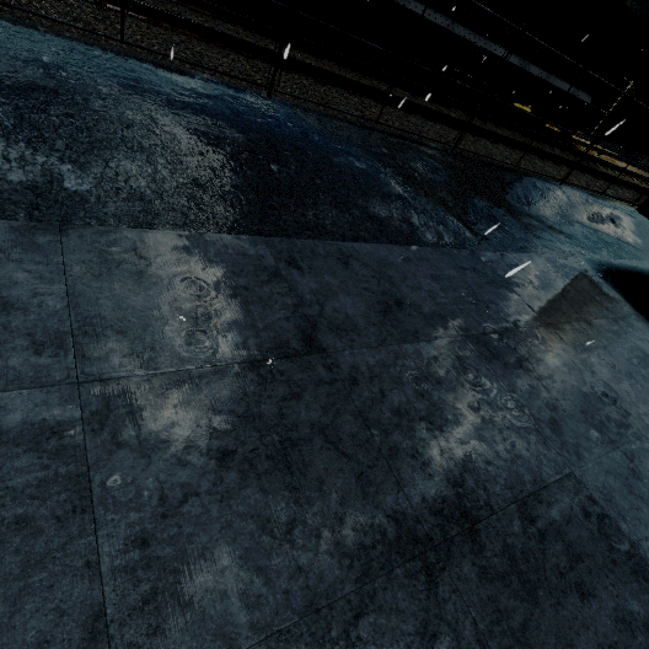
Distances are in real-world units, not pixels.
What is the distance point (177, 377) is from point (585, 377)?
3498 millimetres

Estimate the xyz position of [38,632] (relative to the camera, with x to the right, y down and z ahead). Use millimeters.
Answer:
(-887, 958, 1173)

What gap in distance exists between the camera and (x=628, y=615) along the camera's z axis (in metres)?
1.95

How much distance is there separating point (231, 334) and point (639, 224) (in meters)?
13.4

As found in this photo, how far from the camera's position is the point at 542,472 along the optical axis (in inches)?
97.2

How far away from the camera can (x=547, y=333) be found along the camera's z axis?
12.8 ft

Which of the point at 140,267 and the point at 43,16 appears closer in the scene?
the point at 140,267

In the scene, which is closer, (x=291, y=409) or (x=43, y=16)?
(x=291, y=409)

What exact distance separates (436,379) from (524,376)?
0.95 m

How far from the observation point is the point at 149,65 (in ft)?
18.1

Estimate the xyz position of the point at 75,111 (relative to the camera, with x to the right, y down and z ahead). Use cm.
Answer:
(-239, -203, 394)

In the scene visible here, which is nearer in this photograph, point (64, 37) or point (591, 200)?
point (64, 37)

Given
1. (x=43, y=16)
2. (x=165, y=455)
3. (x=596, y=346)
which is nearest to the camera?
(x=165, y=455)

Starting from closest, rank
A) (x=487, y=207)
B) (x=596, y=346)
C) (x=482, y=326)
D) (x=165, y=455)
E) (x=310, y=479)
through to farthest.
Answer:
(x=165, y=455) < (x=310, y=479) < (x=482, y=326) < (x=596, y=346) < (x=487, y=207)

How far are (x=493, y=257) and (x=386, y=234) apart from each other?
1.37 metres

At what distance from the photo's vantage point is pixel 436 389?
2682 millimetres

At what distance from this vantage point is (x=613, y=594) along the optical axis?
2.01m

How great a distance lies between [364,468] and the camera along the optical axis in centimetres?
202

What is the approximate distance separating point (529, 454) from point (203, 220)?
11.4ft

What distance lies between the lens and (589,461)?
272 centimetres

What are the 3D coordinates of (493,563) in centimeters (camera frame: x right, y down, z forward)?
(85, 120, 189)

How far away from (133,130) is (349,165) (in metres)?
2.79

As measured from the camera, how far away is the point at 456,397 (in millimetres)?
2692
